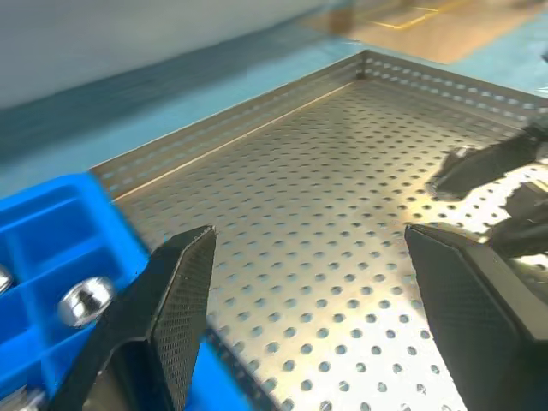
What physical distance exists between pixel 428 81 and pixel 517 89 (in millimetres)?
101

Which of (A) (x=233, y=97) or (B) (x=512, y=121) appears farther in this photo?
(A) (x=233, y=97)

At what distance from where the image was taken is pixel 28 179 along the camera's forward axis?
0.365 metres

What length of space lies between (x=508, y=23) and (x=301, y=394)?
795mm

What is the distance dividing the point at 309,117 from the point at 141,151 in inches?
8.05

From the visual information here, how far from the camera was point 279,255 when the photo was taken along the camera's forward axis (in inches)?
10.54

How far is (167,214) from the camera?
311 millimetres

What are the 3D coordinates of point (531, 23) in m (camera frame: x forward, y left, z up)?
(0.653, -0.494, 0.356)

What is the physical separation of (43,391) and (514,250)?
31.1cm

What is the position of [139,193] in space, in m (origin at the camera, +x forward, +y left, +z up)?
(0.335, 0.135, 0.013)

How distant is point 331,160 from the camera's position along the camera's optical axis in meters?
0.354

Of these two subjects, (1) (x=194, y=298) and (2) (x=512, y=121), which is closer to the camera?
(1) (x=194, y=298)

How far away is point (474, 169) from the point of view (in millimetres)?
294

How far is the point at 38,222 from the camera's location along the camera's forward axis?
0.250 m

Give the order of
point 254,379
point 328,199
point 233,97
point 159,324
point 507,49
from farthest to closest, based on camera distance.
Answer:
point 507,49 > point 233,97 > point 328,199 > point 254,379 > point 159,324

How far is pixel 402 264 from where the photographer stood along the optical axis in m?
0.254

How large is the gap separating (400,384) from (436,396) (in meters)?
0.019

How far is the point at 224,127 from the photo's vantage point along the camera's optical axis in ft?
1.247

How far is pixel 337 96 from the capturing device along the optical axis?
46.3 centimetres

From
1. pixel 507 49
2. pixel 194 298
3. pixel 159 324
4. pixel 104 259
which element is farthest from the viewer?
pixel 507 49

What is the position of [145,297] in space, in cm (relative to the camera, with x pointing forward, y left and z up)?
(6.6, 2.5, -1.8)

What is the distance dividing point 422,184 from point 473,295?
269mm

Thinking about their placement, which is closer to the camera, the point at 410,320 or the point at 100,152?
the point at 410,320
